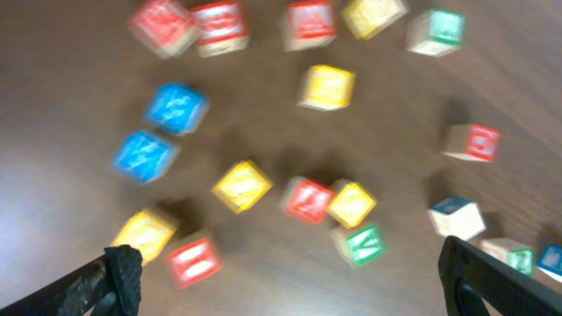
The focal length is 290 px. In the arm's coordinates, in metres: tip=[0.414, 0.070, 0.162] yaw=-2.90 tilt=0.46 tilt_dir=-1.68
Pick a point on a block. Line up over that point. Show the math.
Block: pixel (244, 184)
Spot straight below the gripper: (250, 194)
Gap right in the picture ≈ -0.005 m
Gap up in the picture ≈ 0.008 m
Picture right, in the arm's axes = (cos(yaw), sin(yaw)) = (cos(-2.90), sin(-2.90)) = (-0.971, -0.239)
Picture up, in the arm's axes = (-sin(yaw), cos(yaw)) = (0.239, -0.971)
Move = gap right × picture right + gap up × picture up = -0.005 × (-0.971, -0.239) + 0.008 × (0.239, -0.971) = (0.007, -0.007) m
Goal = tip + move = (0.414, 0.070) + (0.007, -0.007) = (0.421, 0.063) m
Distance to move = √(0.007² + (-0.007)²) = 0.010 m
Lined up already (within 0.02 m)? 0.010 < 0.02, so yes
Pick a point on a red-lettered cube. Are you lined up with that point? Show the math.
Red-lettered cube: pixel (162, 22)
Spot straight below the gripper: (250, 194)
Gap right in the picture ≈ -0.070 m
Gap up in the picture ≈ 0.135 m
Picture right, in the arm's axes = (cos(yaw), sin(yaw)) = (cos(-2.90), sin(-2.90)) = (-0.971, -0.239)
Picture up, in the arm's axes = (-sin(yaw), cos(yaw)) = (0.239, -0.971)
Move = gap right × picture right + gap up × picture up = -0.070 × (-0.971, -0.239) + 0.135 × (0.239, -0.971) = (0.100, -0.114) m
Goal = tip + move = (0.414, 0.070) + (0.100, -0.114) = (0.514, -0.044) m
Distance to move = √(0.100² + (-0.114)²) = 0.152 m
Lined up (within 0.02 m)? 0.152 ≥ 0.02, so no
